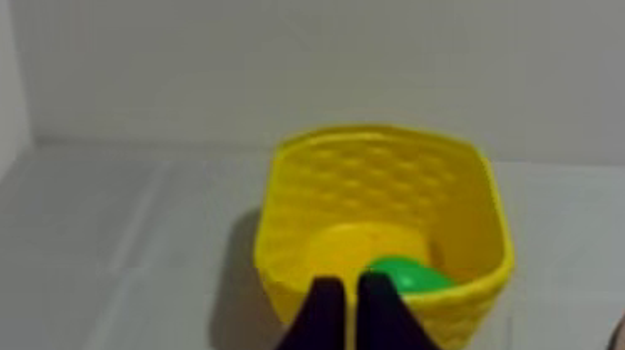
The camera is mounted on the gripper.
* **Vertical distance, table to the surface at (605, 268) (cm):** 0
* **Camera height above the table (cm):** 42
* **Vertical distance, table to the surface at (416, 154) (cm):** 9
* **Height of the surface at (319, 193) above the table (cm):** 5
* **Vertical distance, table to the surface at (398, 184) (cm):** 5
